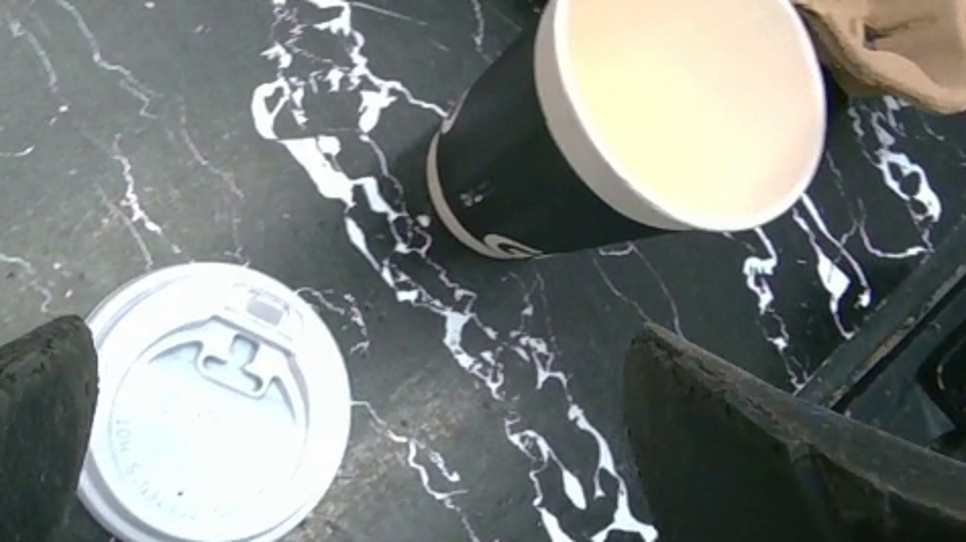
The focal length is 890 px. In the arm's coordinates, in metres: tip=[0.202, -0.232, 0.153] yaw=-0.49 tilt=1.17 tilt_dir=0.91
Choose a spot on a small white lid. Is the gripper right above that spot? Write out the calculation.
Small white lid: pixel (223, 420)
Spot straight below the gripper: (205, 396)
Error right in the image ≈ 0.005 m
Error up in the image ≈ -0.007 m
Image right, in the arm's axes = (cos(yaw), sin(yaw)) = (cos(-0.49), sin(-0.49)) = (0.882, -0.471)
Image up, in the arm's axes = (-sin(yaw), cos(yaw)) = (0.471, 0.882)
Move = error right · image right + error up · image up = 0.005 · (0.882, -0.471) + (-0.007) · (0.471, 0.882) = (0.001, -0.009) m
Target = tip + move = (0.202, -0.232) + (0.001, -0.009) = (0.203, -0.241) m
Distance to move = √(0.001² + (-0.009)²) = 0.009 m
Lined up (within 0.02 m)? 0.009 < 0.02, so yes
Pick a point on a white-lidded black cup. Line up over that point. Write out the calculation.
White-lidded black cup: pixel (575, 159)
Spot straight below the gripper: (205, 396)
Error right in the image ≈ 0.075 m
Error up in the image ≈ 0.056 m
Image right, in the arm's axes = (cos(yaw), sin(yaw)) = (cos(-0.49), sin(-0.49)) = (0.882, -0.471)
Image up, in the arm's axes = (-sin(yaw), cos(yaw)) = (0.471, 0.882)
Move = error right · image right + error up · image up = 0.075 · (0.882, -0.471) + 0.056 · (0.471, 0.882) = (0.093, 0.014) m
Target = tip + move = (0.202, -0.232) + (0.093, 0.014) = (0.295, -0.218) m
Distance to move = √(0.093² + 0.014²) = 0.094 m
Lined up already (within 0.02 m)? 0.094 ≥ 0.02, so no
